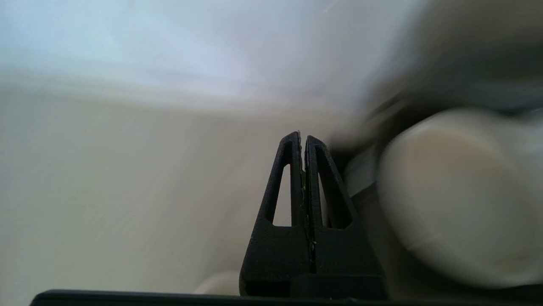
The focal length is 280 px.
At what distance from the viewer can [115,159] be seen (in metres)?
0.509

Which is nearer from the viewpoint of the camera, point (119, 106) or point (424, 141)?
point (424, 141)

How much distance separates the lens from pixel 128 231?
0.454m

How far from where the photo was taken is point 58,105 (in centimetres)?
54.8

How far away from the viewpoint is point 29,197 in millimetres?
469

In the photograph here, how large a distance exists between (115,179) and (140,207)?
0.073 m

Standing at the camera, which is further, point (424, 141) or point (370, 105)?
point (370, 105)

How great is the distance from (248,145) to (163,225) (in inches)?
8.20

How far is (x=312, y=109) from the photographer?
589 millimetres

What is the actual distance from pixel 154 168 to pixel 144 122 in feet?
0.343

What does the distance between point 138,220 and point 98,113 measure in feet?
0.797

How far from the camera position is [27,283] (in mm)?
415

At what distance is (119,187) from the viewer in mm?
486

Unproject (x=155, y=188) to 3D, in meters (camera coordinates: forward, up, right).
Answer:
(0.490, -0.055, -0.206)

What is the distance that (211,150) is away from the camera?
0.529 metres

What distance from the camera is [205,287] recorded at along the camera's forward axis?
421mm

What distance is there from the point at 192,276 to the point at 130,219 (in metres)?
0.144

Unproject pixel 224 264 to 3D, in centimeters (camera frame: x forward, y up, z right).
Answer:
(44.0, -17.2, -7.5)

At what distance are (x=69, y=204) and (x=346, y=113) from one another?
54.5cm

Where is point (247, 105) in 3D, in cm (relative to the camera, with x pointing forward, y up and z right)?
(58.1, 10.7, -5.2)
